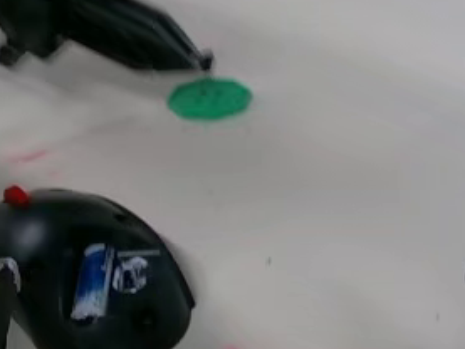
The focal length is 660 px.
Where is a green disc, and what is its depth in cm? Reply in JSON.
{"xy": [207, 99], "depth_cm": 36.6}
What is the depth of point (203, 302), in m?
0.244
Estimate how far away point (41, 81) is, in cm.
41.2
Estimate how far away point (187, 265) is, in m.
0.261
